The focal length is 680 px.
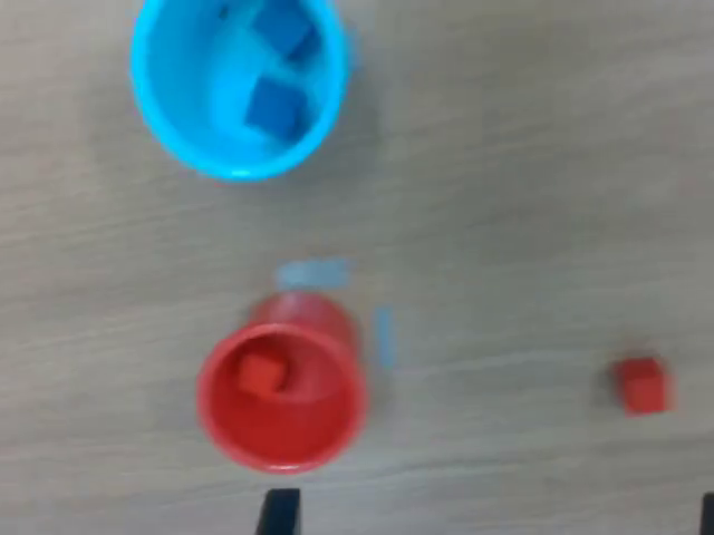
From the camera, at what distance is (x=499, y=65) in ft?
1.245

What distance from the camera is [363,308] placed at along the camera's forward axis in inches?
17.15

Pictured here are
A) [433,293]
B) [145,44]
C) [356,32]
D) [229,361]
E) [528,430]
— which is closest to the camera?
[145,44]

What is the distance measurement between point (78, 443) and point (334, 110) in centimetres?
31.3

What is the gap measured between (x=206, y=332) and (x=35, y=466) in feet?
0.554

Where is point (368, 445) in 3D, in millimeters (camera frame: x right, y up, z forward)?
(9, -122, 473)

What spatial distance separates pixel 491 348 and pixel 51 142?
297 millimetres

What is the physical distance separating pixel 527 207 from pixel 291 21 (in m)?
0.172

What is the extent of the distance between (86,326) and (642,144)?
1.179 ft

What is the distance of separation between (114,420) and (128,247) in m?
0.129

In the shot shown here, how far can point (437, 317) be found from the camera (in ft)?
1.430

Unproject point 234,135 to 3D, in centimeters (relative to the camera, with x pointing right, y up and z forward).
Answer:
(-6.9, 7.7, 39.0)

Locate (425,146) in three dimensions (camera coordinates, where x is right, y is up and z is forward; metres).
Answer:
(0.041, 0.072, 0.397)

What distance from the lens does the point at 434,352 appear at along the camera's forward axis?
44.5cm

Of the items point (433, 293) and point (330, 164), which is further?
point (433, 293)

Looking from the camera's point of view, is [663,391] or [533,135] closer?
[533,135]

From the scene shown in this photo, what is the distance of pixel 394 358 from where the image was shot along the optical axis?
0.448 meters

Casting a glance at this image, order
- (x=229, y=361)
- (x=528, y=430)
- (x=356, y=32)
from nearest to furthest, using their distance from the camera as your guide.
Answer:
(x=356, y=32) → (x=229, y=361) → (x=528, y=430)

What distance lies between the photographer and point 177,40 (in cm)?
34.4

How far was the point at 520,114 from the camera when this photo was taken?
389 millimetres

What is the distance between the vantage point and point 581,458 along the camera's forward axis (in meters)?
0.470

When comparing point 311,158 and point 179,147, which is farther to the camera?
point 311,158

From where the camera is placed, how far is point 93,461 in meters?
0.486
